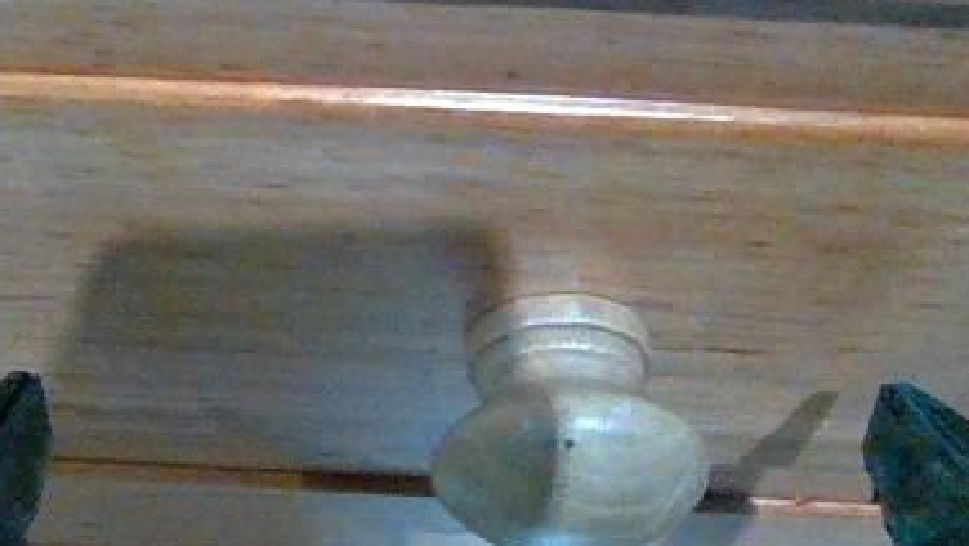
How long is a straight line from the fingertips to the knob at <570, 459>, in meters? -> 0.017 meters.
